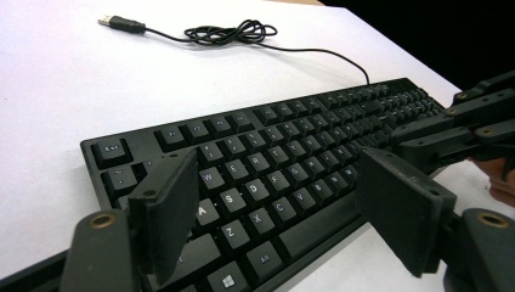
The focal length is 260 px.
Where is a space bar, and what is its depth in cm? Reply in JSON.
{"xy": [299, 240], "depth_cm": 16.1}
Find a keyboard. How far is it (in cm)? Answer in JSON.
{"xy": [277, 149], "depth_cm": 20.2}
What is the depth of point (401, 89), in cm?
36.6
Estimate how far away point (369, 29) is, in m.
0.58
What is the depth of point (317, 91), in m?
0.33
